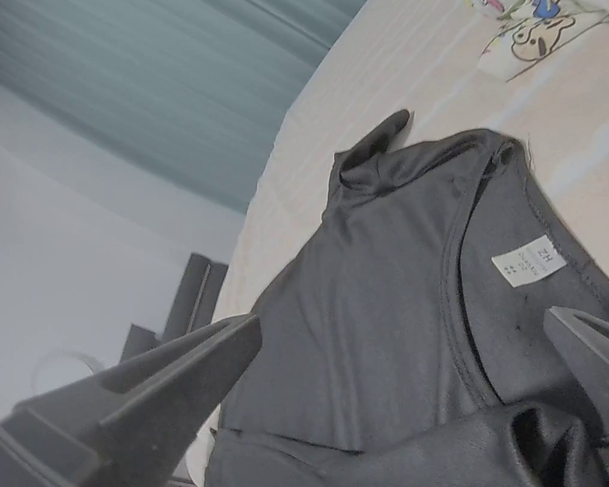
### How far away from the viewer does the surface at (347, 96) sit in m?
approx. 0.56 m

### camera to the surface at (278, 298) distance pls
Report lengths in m.
approx. 0.46 m

### Using depth, how far is the surface at (278, 298) from the surface at (174, 49) in m?
approx. 1.76 m

### Which is at a greater distance from the camera, the surface at (163, 13) or the surface at (151, 162)?
the surface at (151, 162)

